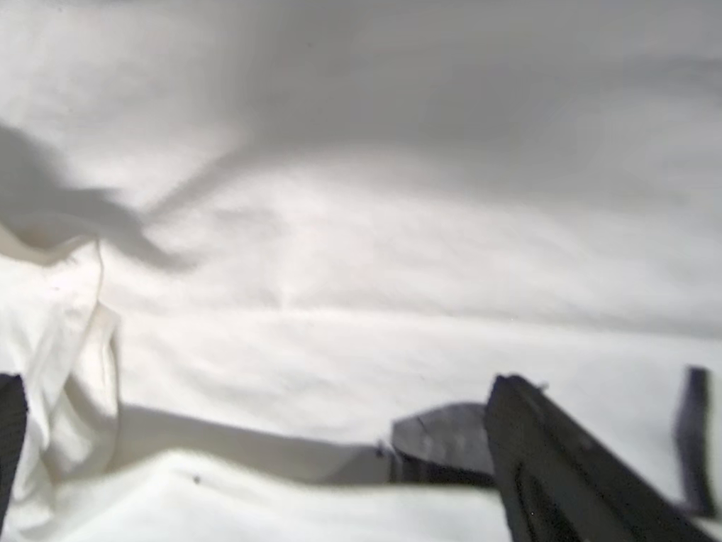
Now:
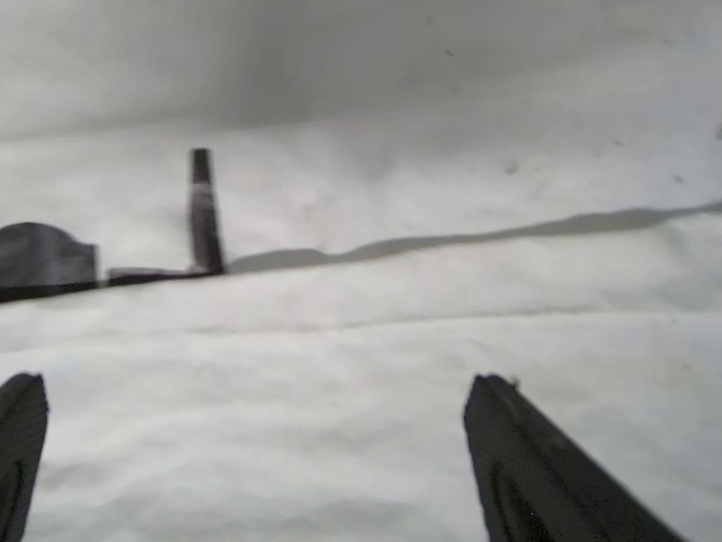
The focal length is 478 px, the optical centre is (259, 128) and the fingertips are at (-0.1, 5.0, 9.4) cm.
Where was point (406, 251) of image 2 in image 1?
out of view
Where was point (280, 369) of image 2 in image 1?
out of view
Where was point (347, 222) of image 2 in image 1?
out of view
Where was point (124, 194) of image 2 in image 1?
[600, 398]
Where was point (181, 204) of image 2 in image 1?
[665, 423]
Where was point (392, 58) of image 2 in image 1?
out of view
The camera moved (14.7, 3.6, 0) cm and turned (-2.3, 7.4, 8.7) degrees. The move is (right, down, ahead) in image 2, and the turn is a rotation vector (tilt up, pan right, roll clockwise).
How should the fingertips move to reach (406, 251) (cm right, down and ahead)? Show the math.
In image 1: out of view, so can't triangulate
Depth by eye: about 16.9 cm
Right of the camera: about 5.2 cm
Down from the camera: about 4.1 cm
Offset = (right, down, depth) - fingertips = (5.2, 4.1, 16.9) - (-0.1, 5.0, 9.4) = (5.3, -0.9, 7.5) cm
Would the fingertips close on that exact spot? no
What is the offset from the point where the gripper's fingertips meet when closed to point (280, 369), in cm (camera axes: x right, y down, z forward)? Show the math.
In image 1: out of view, so can't triangulate
Depth by eye: about 17.0 cm
Right of the camera: about 0.8 cm
Down from the camera: about 8.0 cm
Offset = (right, down, depth) - fingertips = (0.8, 8.0, 17.0) - (-0.1, 5.0, 9.4) = (0.9, 3.0, 7.6) cm
Would the fingertips close on that exact spot? no
